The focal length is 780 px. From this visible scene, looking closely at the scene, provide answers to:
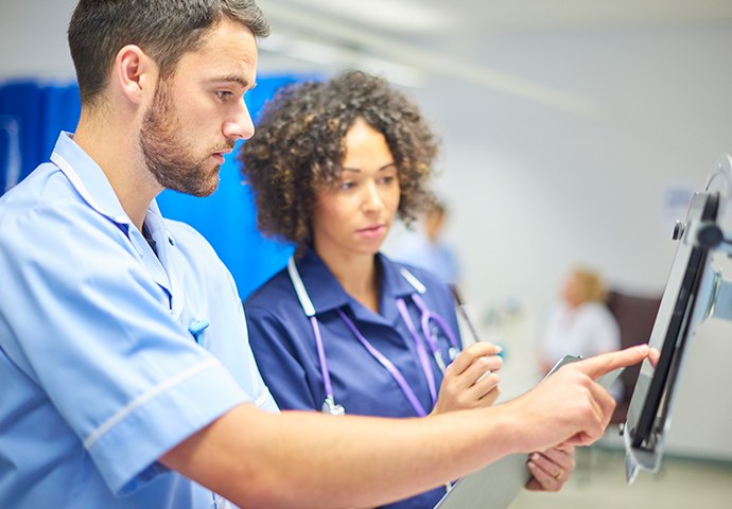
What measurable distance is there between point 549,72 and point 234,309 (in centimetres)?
569

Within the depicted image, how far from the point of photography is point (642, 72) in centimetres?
606

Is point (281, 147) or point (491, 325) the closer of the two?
point (281, 147)

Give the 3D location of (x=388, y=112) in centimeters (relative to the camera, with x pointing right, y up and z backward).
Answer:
(5, 30, -164)

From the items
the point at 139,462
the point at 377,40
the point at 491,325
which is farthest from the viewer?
the point at 491,325

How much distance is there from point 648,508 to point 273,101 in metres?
3.73

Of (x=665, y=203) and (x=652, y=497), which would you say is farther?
(x=665, y=203)

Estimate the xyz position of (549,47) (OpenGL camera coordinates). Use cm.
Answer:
(150, 170, -642)

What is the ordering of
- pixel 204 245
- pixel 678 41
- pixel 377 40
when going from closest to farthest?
pixel 204 245, pixel 377 40, pixel 678 41

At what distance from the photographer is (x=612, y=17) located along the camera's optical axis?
5805 millimetres

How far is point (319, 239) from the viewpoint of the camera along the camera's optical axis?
1.60 metres

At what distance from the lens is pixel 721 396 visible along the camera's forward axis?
16.4 feet

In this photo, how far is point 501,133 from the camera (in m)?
6.62

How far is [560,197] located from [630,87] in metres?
1.00

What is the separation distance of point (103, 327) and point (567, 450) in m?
0.81

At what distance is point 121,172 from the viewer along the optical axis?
3.31 ft

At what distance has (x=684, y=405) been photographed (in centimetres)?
514

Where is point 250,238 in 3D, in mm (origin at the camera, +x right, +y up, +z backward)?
(-285, 41, -1942)

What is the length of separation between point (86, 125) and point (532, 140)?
5795 mm

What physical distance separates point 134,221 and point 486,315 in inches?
135

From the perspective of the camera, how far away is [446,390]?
4.12ft

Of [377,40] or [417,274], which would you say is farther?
[377,40]

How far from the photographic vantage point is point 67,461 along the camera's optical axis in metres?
0.91
